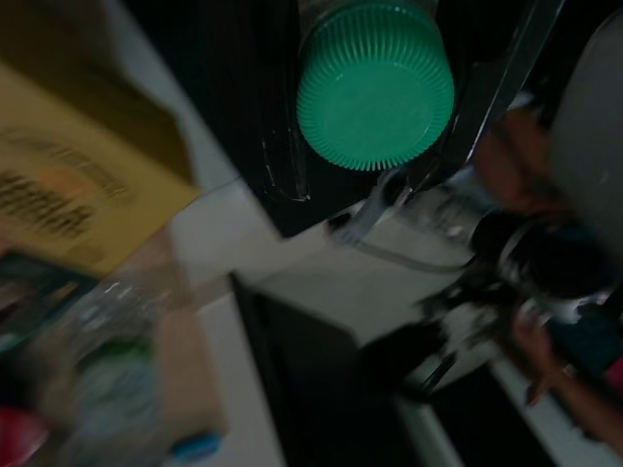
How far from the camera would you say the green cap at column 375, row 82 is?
The green cap at column 375, row 82 sits about 6.5 centimeters away.
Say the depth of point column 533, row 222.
The depth is 36.5 centimeters.
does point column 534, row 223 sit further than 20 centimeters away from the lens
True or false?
true
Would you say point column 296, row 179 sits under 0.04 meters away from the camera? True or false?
false
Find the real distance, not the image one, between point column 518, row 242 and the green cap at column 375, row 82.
About 35.1 centimeters, straight-line.
